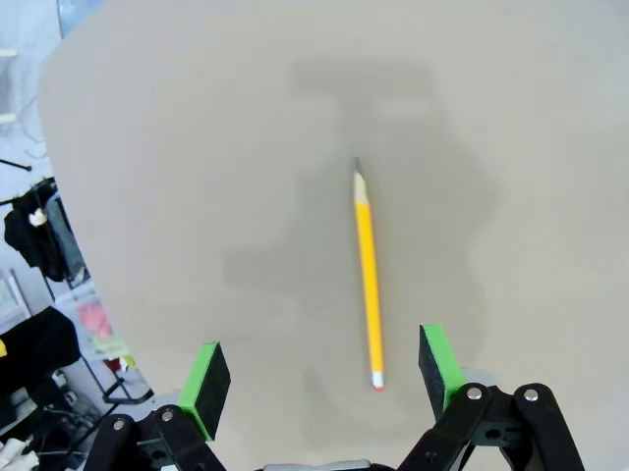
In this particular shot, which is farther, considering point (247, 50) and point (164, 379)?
point (164, 379)

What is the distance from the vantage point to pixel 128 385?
152.3 cm

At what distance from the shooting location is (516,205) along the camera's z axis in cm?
19.2

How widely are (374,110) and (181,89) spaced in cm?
12.6

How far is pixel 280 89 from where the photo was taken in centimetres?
19.8

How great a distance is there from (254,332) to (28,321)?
55.33 inches

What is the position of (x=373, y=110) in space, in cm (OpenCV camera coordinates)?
(3.1, -7.6, 19.3)

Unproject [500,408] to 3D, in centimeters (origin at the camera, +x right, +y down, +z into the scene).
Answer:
(5.4, 5.0, 9.0)

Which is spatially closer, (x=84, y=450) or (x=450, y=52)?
(x=450, y=52)

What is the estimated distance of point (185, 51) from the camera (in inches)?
7.87

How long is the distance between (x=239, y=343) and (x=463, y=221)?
180 millimetres

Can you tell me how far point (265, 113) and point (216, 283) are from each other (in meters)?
0.121

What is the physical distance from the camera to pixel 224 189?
0.223m

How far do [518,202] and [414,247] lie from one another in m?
0.071

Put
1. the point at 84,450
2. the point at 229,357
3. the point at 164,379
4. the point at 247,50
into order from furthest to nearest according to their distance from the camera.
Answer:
the point at 84,450 → the point at 164,379 → the point at 229,357 → the point at 247,50

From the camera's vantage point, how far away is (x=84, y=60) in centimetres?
21.3

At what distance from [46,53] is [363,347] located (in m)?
1.926

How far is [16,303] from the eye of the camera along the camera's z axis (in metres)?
1.700

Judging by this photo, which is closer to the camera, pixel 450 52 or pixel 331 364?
pixel 450 52

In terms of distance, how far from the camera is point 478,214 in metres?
0.199

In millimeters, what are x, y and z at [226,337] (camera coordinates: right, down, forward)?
(-70, 71, 258)

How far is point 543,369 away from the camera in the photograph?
8.64 inches

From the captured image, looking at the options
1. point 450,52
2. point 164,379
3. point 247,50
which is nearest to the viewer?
point 450,52
